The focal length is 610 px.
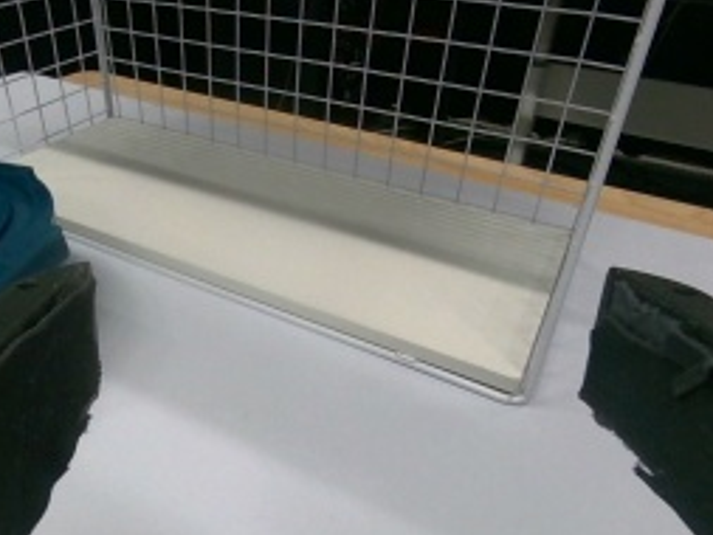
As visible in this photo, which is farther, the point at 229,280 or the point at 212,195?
the point at 212,195

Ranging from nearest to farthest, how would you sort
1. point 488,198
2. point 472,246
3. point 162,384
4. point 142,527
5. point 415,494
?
point 142,527, point 415,494, point 162,384, point 472,246, point 488,198

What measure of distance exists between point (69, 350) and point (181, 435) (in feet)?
0.648

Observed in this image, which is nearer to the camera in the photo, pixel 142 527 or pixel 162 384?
pixel 142 527

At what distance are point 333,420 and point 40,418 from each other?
0.711 feet

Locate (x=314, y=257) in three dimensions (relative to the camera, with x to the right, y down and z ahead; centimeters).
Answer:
(-2.6, -0.6, 37.0)

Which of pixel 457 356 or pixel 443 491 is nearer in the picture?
pixel 443 491

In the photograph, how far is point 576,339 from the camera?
350 millimetres

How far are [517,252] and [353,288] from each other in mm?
112

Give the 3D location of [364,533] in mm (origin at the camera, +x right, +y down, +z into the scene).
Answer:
(3, 103, 237)

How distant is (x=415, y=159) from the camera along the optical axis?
20.12 inches

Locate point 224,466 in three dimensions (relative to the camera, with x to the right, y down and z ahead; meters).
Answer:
(-0.056, 0.084, 0.255)

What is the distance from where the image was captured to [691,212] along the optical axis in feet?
1.670

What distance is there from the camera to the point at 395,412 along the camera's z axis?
0.956ft

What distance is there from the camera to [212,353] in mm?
310

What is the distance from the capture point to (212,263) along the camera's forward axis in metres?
0.357

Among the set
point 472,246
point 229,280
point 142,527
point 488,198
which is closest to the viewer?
point 142,527

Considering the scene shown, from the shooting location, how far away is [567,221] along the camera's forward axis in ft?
1.441

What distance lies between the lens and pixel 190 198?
1.372 ft

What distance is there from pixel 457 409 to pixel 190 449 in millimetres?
126

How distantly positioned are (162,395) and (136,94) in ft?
1.369

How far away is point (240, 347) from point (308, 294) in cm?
4.9

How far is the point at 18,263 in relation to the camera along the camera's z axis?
0.248 meters
